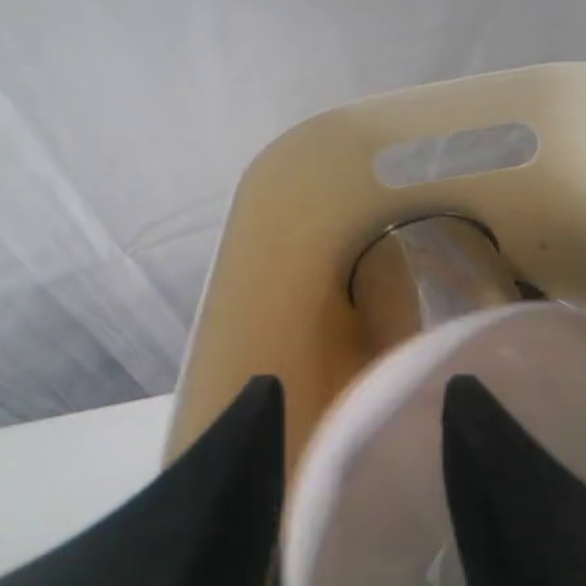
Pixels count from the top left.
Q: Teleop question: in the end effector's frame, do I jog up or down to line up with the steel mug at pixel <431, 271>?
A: down
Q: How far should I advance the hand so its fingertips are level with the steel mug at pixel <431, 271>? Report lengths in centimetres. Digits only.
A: 19.0
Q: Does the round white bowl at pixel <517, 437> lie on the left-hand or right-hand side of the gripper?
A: right
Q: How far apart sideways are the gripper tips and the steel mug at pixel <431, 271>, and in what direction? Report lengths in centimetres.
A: right: 3.5
